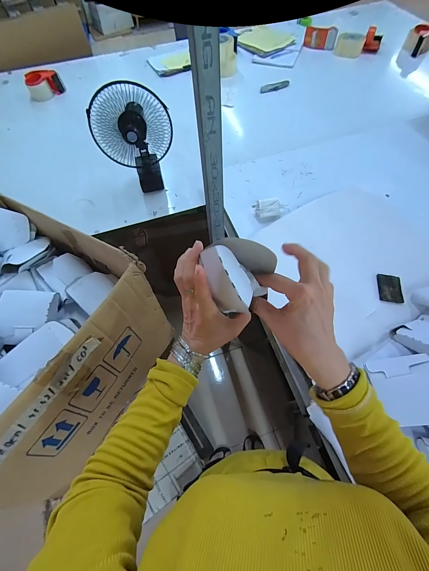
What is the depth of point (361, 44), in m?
1.266
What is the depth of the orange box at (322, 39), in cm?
132.2
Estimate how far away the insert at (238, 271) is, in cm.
31.7
